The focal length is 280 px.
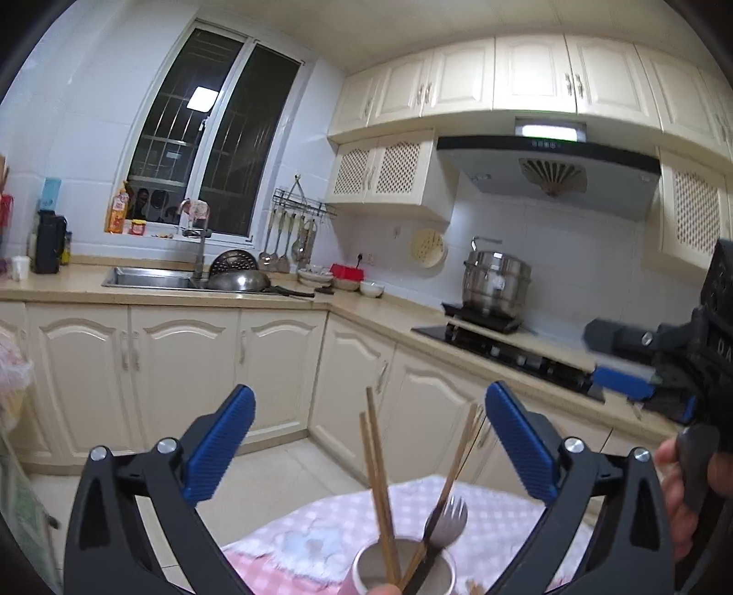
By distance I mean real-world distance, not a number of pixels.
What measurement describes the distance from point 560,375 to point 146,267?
6.073ft

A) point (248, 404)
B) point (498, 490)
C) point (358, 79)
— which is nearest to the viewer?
point (248, 404)

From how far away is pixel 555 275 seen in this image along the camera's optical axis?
112.5cm

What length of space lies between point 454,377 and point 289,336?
27.36 inches

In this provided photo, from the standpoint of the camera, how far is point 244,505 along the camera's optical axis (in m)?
0.84

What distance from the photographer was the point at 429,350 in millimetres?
937

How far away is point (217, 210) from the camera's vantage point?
138.1cm

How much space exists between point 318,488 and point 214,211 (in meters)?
1.54

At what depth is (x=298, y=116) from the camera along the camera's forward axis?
1.44 m

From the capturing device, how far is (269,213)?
153.0 centimetres

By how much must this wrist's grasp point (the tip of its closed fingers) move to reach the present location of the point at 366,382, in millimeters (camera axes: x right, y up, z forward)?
(-12, -278, 1002)

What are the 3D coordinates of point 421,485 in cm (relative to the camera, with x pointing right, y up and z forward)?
(8.1, -27.7, 36.7)

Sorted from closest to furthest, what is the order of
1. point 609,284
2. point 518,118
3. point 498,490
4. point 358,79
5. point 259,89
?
point 498,490, point 518,118, point 609,284, point 259,89, point 358,79

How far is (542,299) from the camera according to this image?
46.18 inches

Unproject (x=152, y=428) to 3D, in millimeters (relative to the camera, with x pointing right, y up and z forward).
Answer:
(-836, -471, 774)

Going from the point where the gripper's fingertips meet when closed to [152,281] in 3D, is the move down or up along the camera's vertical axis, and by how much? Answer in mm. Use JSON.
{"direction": "up", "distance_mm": 137}

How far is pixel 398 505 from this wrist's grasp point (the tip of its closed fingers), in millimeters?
312

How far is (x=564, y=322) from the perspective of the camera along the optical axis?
3.591ft

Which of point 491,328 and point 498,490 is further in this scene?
point 491,328

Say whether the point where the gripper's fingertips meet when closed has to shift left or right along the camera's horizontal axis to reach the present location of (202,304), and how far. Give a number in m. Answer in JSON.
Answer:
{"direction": "left", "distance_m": 0.579}

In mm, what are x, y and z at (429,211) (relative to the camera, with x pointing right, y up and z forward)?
(307, 486, 1371)

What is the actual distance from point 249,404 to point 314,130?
188.4 cm

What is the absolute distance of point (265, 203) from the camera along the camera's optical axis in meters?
1.52

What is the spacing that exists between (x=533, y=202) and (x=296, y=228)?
1383 millimetres

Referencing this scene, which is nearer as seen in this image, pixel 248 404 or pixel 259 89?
pixel 248 404

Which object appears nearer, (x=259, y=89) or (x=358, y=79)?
(x=259, y=89)

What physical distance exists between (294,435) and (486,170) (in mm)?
1622
